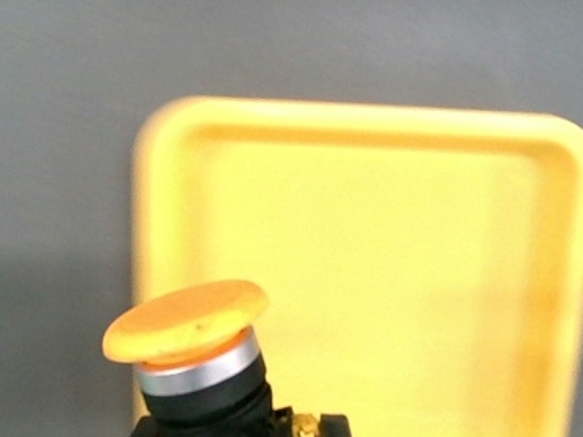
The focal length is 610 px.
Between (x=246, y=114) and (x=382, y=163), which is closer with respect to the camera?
(x=246, y=114)

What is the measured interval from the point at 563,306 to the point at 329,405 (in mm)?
158

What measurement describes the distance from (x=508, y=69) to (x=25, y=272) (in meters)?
0.319

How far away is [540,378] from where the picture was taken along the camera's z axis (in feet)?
1.259

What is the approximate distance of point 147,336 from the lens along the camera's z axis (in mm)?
131

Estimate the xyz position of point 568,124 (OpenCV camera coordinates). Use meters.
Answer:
(0.157, -0.054, 0.352)

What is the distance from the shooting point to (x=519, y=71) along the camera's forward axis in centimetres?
37.1

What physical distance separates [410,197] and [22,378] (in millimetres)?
272

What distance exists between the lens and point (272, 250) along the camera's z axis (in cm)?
37.4

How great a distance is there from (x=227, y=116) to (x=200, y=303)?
20.4 cm

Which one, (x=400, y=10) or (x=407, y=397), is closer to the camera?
(x=400, y=10)

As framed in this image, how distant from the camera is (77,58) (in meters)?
0.349

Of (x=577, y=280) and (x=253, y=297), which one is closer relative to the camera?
(x=253, y=297)

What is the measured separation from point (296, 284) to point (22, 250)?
0.170m

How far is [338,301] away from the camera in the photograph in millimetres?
383

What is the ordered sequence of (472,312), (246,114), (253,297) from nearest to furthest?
(253,297)
(246,114)
(472,312)

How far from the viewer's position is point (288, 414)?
0.151 meters

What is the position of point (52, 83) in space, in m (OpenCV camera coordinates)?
(-0.140, -0.079, 0.350)

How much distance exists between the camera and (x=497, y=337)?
39.7cm

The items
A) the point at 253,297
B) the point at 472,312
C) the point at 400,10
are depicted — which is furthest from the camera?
the point at 472,312

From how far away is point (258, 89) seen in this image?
36.0cm

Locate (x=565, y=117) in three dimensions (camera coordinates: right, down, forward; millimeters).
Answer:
(167, -62, 378)

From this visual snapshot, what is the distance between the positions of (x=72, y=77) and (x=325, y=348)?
0.744 ft
